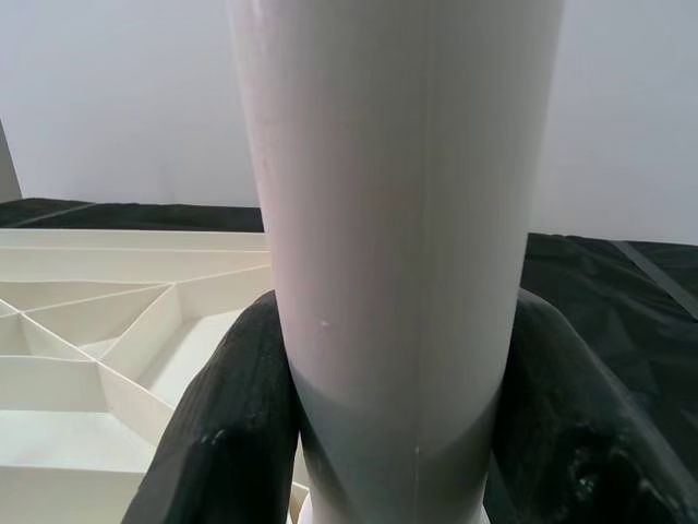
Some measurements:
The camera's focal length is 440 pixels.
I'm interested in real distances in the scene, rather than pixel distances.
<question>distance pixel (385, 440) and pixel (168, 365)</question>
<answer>~247 millimeters</answer>
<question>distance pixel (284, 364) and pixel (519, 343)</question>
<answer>~35 millimeters</answer>
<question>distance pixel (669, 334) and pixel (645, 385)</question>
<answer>~89 millimeters</answer>
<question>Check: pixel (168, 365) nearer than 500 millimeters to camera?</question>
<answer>Yep</answer>
